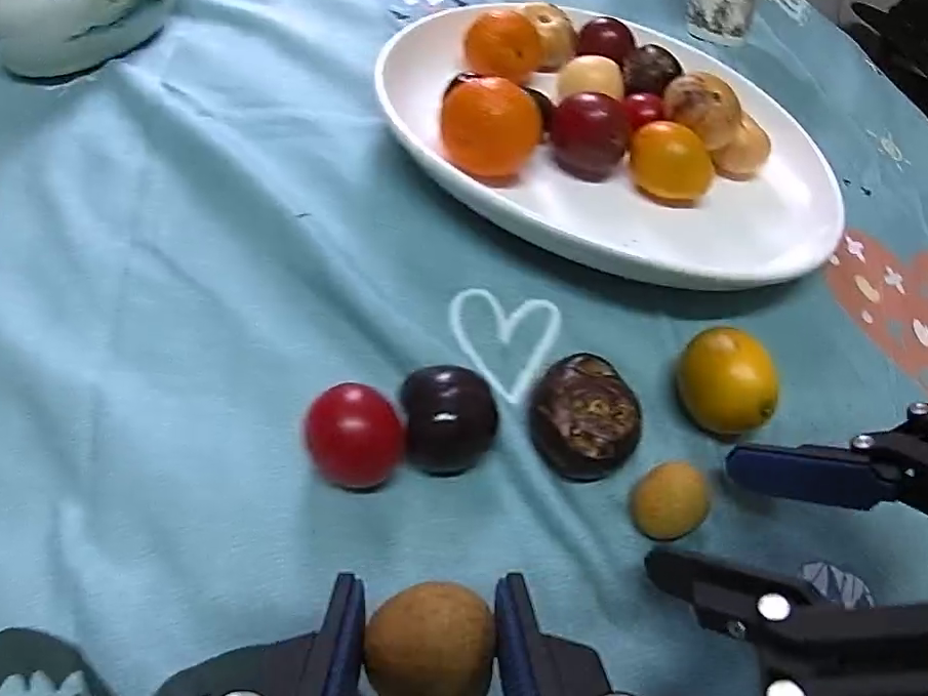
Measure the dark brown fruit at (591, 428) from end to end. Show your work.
Actual span: about 3.9 cm
Edge pixels: (546, 372), (620, 464)
Apparent span = sqrt((620 - 546)^2 + (464 - 372)^2) = 118 px
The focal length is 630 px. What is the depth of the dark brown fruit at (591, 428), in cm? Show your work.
Distance = focal length * actual span / apparent span = 630 * 3.9 / 118 = 20.8 cm
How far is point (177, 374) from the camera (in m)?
0.21
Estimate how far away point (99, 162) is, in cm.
26.7
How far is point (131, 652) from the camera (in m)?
0.16
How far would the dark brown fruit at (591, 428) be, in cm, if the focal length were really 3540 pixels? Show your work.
Distance = focal length * actual span / apparent span = 3540 * 3.9 / 118 = 117.0 cm
